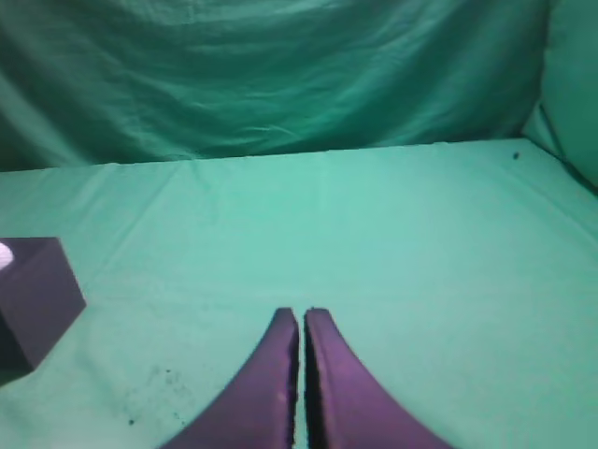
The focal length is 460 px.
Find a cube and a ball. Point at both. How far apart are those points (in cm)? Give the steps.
Cube: at (34, 299), depth ≈ 37.7 cm
Ball: at (5, 254), depth ≈ 37.3 cm
Difference across the image ≈ 4.3 cm
Depth difference = 37.7 - 37.3 = 0.4 cm
Distance = sqrt(difference across the image^2 + depth difference^2) = sqrt(4.3^2 + 0.4^2) = 4.3 cm
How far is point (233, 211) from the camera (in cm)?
55.9
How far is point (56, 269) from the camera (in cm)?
40.3
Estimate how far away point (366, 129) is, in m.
0.67
